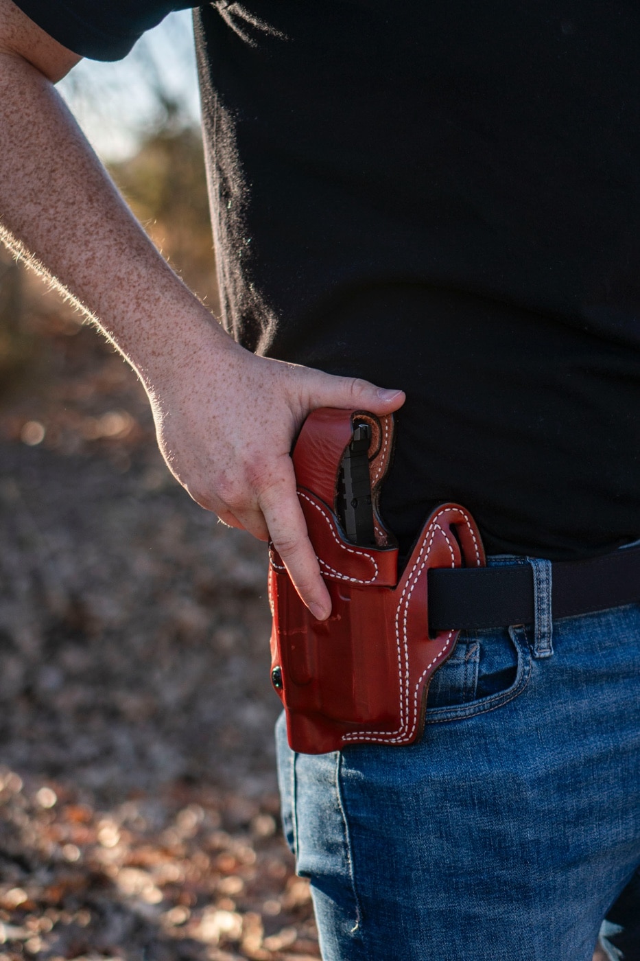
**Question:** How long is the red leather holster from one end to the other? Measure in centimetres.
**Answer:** Roughly 20.2 centimetres.

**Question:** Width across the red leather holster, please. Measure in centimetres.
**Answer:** Roughly 12.9 centimetres.

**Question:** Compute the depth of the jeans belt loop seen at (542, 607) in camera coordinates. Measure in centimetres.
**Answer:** Roughly 65.5 centimetres.

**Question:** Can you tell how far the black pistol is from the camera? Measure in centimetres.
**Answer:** Roughly 66.3 centimetres.

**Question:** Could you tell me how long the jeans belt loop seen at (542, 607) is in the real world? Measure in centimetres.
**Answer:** Roughly 6.0 centimetres.

